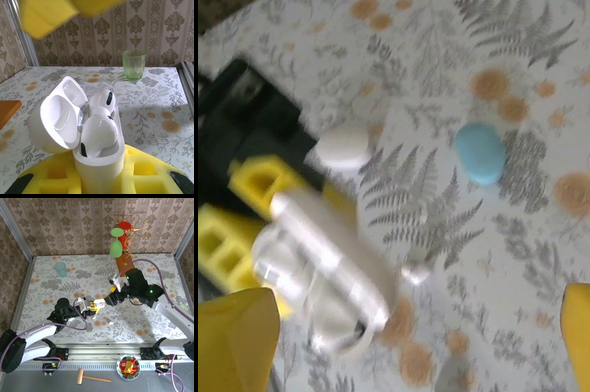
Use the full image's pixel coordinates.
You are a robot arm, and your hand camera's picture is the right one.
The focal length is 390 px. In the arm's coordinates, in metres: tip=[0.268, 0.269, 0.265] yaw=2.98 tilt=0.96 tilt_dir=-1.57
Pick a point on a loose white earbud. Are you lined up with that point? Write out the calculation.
Loose white earbud: pixel (415, 273)
Where the gripper would land if lowered straight down: (488, 350)
Error right in the picture ≈ -0.055 m
Error up in the picture ≈ 0.060 m
Picture right, in the arm's axes = (cos(yaw), sin(yaw)) = (cos(2.98), sin(2.98)) = (-0.987, 0.161)
Picture up, in the arm's axes = (-sin(yaw), cos(yaw)) = (-0.161, -0.987)
Move = error right · picture right + error up · picture up = -0.055 · (-0.987, 0.161) + 0.060 · (-0.161, -0.987) = (0.045, -0.068) m
New position = tip + move = (0.268, 0.269) + (0.045, -0.068) = (0.313, 0.201) m
Length of the move = √(0.045² + (-0.068)²) = 0.082 m
Lined up (within 0.02 m)? 0.082 ≥ 0.02, so no
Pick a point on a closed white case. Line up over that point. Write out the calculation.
Closed white case: pixel (343, 146)
Where the gripper would land if lowered straight down: (488, 350)
Error right in the picture ≈ -0.125 m
Error up in the picture ≈ 0.187 m
Picture right, in the arm's axes = (cos(yaw), sin(yaw)) = (cos(2.98), sin(2.98)) = (-0.987, 0.161)
Picture up, in the arm's axes = (-sin(yaw), cos(yaw)) = (-0.161, -0.987)
Move = error right · picture right + error up · picture up = -0.125 · (-0.987, 0.161) + 0.187 · (-0.161, -0.987) = (0.093, -0.205) m
New position = tip + move = (0.268, 0.269) + (0.093, -0.205) = (0.361, 0.064) m
Length of the move = √(0.093² + (-0.205)²) = 0.225 m
Lined up already (within 0.02 m)? 0.225 ≥ 0.02, so no
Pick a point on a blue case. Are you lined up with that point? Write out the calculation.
Blue case: pixel (479, 152)
Where the gripper would land if lowered straight down: (488, 350)
Error right in the picture ≈ 0.010 m (as if seen from straight overhead; perspective puts the point's pixel left of the landing spot)
Error up in the picture ≈ 0.161 m
Picture right, in the arm's axes = (cos(yaw), sin(yaw)) = (cos(2.98), sin(2.98)) = (-0.987, 0.161)
Picture up, in the arm's axes = (-sin(yaw), cos(yaw)) = (-0.161, -0.987)
Move = error right · picture right + error up · picture up = 0.010 · (-0.987, 0.161) + 0.161 · (-0.161, -0.987) = (-0.036, -0.157) m
New position = tip + move = (0.268, 0.269) + (-0.036, -0.157) = (0.232, 0.112) m
Length of the move = √((-0.036)² + (-0.157)²) = 0.161 m
Lined up (within 0.02 m)? 0.161 ≥ 0.02, so no
